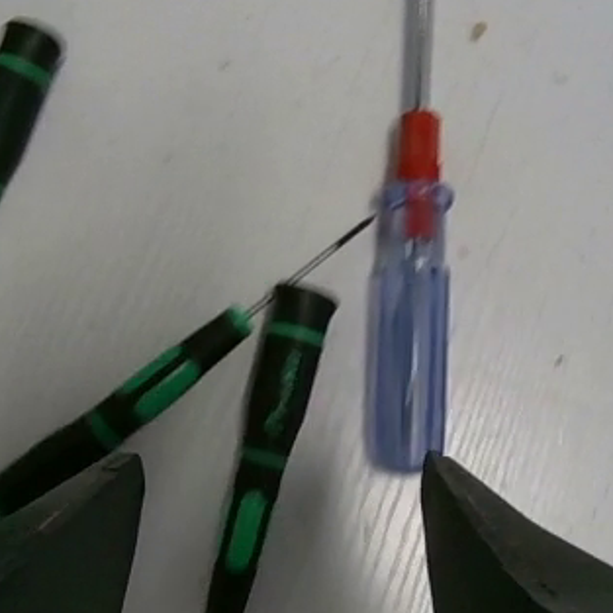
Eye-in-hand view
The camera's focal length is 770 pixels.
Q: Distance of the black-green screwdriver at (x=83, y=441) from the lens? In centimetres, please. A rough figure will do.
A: 21 centimetres from the camera.
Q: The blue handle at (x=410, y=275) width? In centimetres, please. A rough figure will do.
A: About 2 centimetres.
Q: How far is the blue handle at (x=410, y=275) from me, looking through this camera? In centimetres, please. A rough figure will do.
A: Looks like 22 centimetres.
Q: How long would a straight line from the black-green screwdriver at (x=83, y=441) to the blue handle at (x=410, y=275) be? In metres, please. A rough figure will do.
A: Best guess: 0.10 metres.
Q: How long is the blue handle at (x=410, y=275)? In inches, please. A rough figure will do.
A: Maybe 3 inches.
